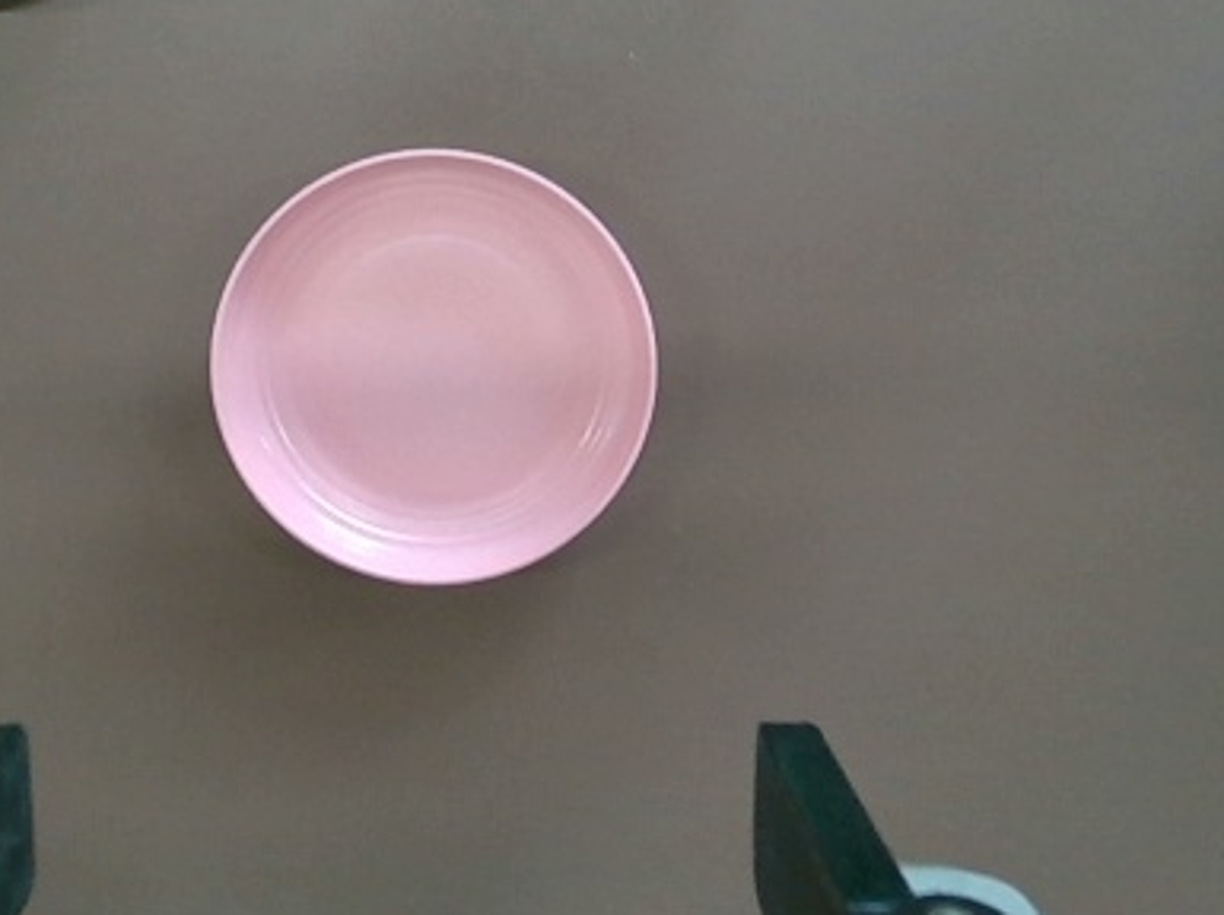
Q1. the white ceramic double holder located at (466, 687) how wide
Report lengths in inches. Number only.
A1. not in frame

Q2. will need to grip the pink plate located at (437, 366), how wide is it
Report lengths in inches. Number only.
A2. 7.8

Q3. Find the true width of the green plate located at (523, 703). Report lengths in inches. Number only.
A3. no green plate in view

